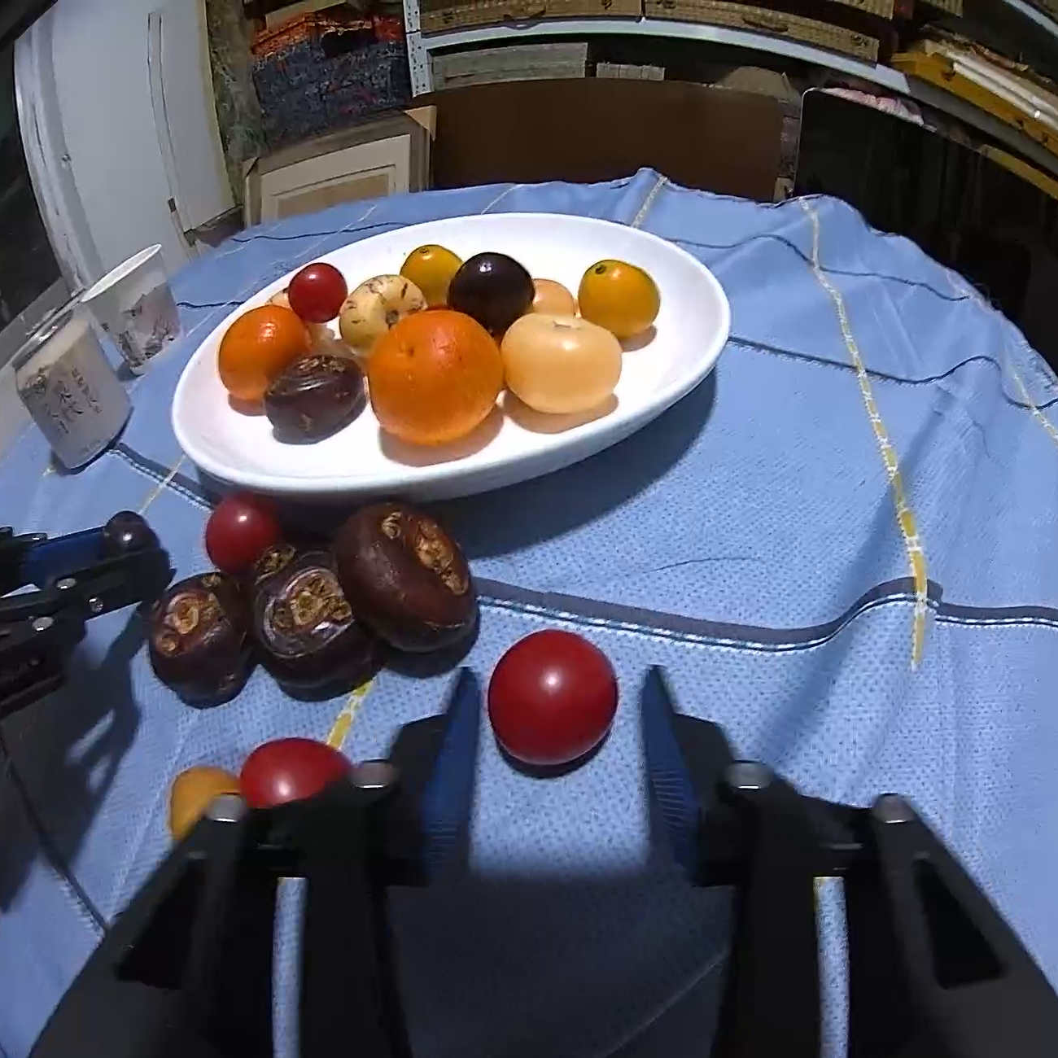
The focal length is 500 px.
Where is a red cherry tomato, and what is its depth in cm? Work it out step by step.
Position in the image: (553, 697)
Endpoints: (503, 653), (598, 748)
Span in pixels = sqrt((598 - 503)**2 + (748 - 653)**2) = 134 px
Physical span ~ 3.0 cm
Depth = focal length * physical span / span in pixels = 500 * 3.0 / 134 = 11.2 cm
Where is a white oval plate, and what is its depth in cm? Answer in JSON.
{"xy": [690, 277], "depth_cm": 20.9}
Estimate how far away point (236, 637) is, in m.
0.121
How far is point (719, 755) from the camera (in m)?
0.086
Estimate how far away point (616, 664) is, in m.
0.133
